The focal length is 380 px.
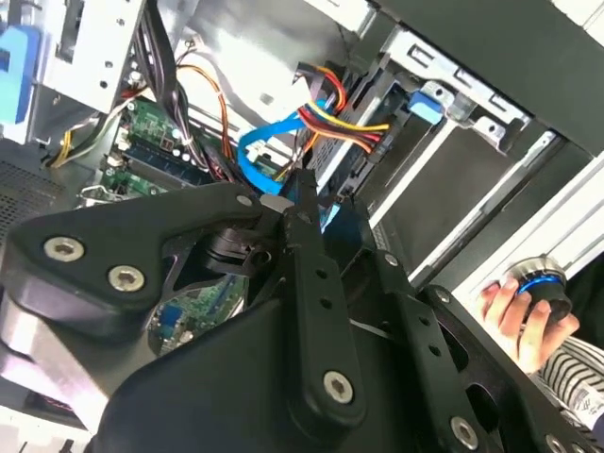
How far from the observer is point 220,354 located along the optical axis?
0.218ft

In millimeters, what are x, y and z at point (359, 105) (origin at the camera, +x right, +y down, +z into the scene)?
(37, -75, 234)

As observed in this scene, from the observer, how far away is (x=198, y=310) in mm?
457

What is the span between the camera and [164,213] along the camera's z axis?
0.087m

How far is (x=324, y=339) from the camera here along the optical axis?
70mm

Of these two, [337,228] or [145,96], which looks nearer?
[337,228]

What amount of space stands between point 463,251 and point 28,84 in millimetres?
237

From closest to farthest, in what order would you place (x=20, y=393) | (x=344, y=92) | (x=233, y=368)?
1. (x=233, y=368)
2. (x=344, y=92)
3. (x=20, y=393)

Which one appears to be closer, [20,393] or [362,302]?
[362,302]

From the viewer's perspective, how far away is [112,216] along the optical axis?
0.257 feet

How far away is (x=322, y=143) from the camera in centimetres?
25.7

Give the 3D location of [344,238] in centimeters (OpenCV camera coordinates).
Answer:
(1.6, 0.5, 13.5)

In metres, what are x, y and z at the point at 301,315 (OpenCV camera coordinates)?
(0.000, 0.018, 0.074)

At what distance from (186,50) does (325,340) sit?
30.6cm

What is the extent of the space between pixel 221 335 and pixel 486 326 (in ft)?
1.506

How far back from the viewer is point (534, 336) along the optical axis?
0.410 metres

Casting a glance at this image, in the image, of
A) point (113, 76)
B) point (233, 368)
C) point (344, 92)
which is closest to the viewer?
point (233, 368)

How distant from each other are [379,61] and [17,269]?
0.215 metres

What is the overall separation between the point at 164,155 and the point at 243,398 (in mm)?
315

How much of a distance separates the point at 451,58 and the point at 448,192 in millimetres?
115

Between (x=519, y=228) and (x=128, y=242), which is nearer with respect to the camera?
(x=128, y=242)

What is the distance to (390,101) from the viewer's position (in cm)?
19.5

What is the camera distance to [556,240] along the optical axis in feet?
1.401
